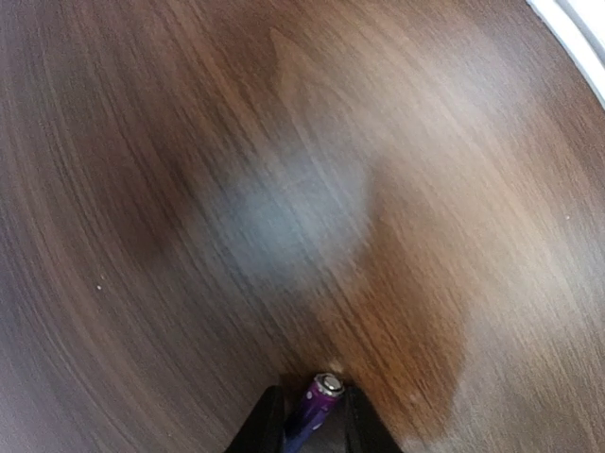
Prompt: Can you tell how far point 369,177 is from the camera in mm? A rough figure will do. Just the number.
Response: 88

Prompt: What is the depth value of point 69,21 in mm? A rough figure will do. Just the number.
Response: 104

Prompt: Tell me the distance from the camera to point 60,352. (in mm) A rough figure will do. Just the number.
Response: 118

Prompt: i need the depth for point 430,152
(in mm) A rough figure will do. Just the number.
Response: 84

